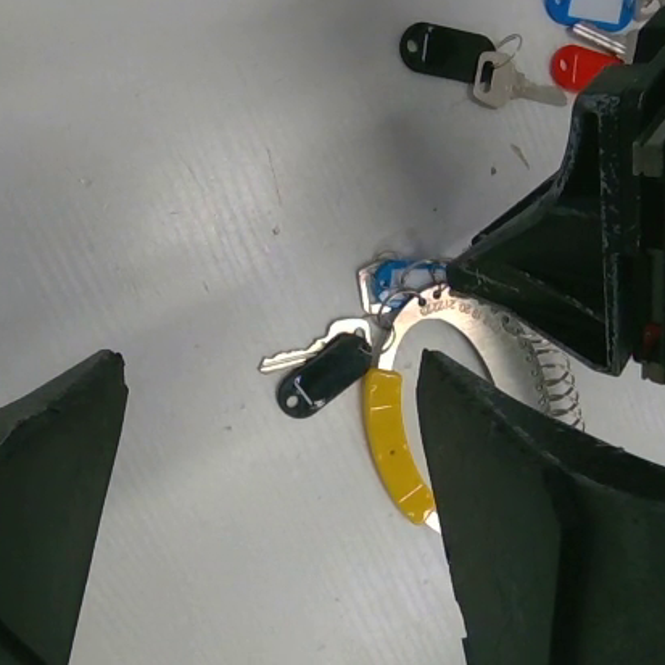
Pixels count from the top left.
If the arm must approach the loose blue tag at (586, 2) from the side without crossing over the loose black tag at (440, 47) in the image, should it come from the right or left?
[A] left
[B] right
Answer: [B]
To crop this photo so the loose black tag at (440, 47) stays in but the loose blue tag at (586, 2) is cut off, which side should I trim from, left or right?
[A] right
[B] left
Answer: [A]
